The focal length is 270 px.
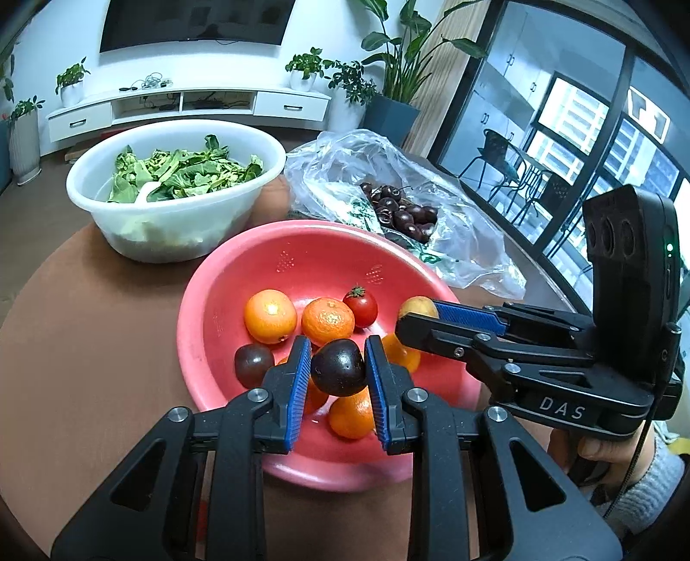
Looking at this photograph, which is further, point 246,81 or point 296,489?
point 246,81

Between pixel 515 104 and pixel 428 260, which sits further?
pixel 515 104

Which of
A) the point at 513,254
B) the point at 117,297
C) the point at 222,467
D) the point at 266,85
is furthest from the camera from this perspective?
the point at 513,254

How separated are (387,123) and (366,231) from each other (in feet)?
6.676

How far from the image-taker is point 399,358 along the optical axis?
0.176m

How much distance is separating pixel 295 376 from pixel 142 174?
26.1 centimetres

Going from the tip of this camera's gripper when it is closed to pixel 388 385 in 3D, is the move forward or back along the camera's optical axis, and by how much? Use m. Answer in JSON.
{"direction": "back", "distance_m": 0.044}

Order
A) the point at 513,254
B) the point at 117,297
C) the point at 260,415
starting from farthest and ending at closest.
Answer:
the point at 513,254 > the point at 117,297 > the point at 260,415

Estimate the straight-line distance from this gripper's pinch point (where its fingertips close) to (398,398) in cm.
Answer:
5.5

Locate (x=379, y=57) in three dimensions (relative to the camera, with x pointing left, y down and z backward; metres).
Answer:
(-0.354, -1.802, -1.619)

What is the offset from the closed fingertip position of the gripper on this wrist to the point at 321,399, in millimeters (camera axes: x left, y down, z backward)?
(9, 45, -30)

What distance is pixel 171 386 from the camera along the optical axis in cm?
14.5

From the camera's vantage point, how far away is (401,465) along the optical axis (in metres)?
0.102

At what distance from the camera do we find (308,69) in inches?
53.80

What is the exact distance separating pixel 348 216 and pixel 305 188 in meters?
0.051

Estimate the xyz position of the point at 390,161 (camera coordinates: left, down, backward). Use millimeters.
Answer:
(-65, -140, -298)

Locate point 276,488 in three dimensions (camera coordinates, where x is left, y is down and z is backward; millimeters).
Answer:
(37, 128, -121)

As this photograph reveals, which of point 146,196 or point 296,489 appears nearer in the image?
point 296,489

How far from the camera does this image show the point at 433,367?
0.184 m

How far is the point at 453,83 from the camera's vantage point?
1.816 m

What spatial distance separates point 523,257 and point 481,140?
1.521 m

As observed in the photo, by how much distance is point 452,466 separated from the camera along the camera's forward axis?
1.95 inches

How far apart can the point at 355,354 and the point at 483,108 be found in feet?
10.500

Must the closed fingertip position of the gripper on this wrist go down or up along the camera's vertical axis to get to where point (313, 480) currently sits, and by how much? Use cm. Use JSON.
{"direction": "down", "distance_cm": 5.1}

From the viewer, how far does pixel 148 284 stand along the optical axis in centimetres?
19.3

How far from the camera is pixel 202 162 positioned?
244mm

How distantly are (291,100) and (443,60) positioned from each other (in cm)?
149.7
